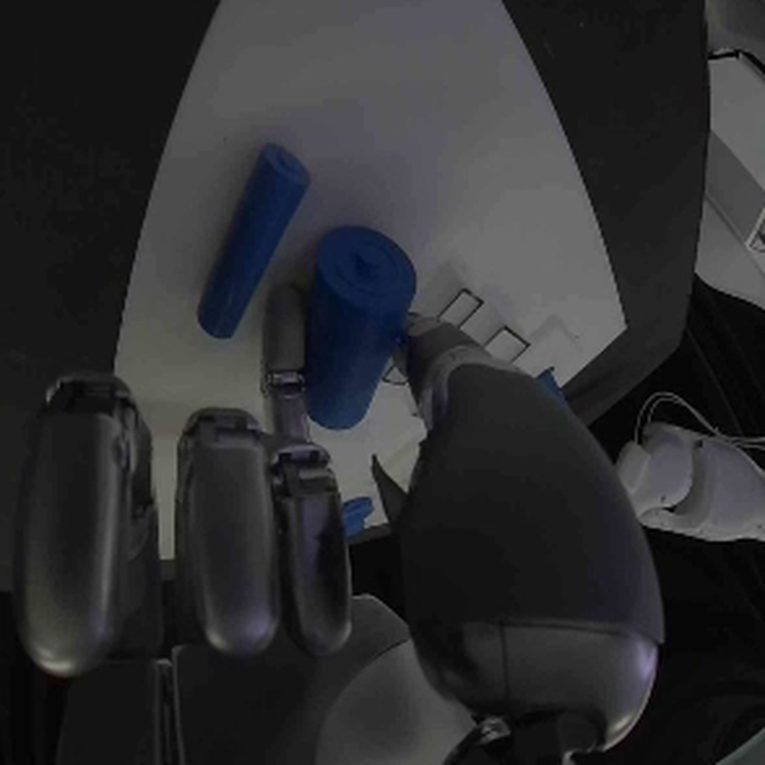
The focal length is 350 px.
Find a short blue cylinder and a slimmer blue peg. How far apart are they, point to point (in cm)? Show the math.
Short blue cylinder: pixel (357, 323), depth ≈ 10.2 cm
Slimmer blue peg: pixel (253, 240), depth ≈ 8.7 cm
Gap in the image plane ≈ 3.2 cm
Depth gap = 10.2 - 8.7 = 1.5 cm
Distance = √(gap in the image plane² + depth gap²) = √(3.2² + 1.5²) = 3.5 cm
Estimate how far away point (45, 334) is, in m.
0.093
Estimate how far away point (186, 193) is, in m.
0.084
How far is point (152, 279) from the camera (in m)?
0.097
